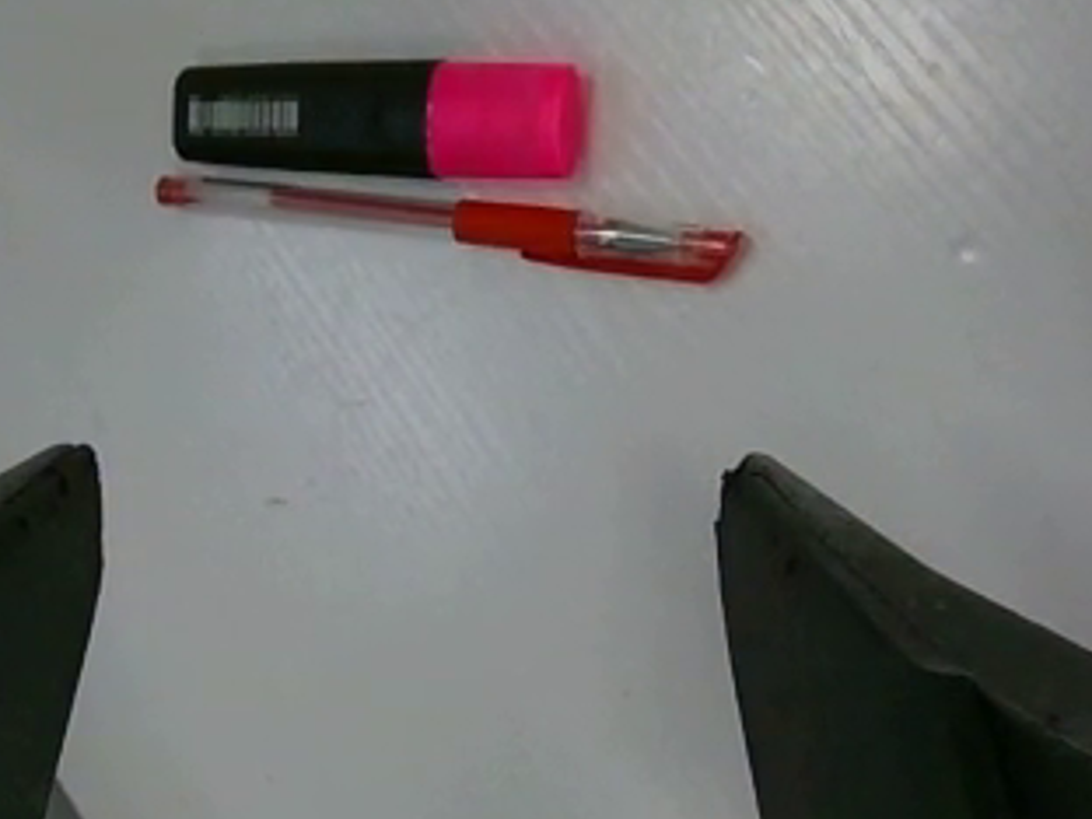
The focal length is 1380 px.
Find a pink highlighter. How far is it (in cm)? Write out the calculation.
Location: (446, 120)
Edges: (379, 61), (379, 173)
Apparent size = 173 - 61 = 112 px
True size ~ 2.6 cm
Distance from the camera = focal length * true size / apparent size = 1380 * 2.6 / 112 = 32.0 cm
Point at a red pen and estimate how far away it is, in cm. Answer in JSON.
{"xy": [554, 236], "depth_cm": 30.9}
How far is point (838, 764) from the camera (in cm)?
10.1
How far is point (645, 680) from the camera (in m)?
0.31
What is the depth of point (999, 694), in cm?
8.2
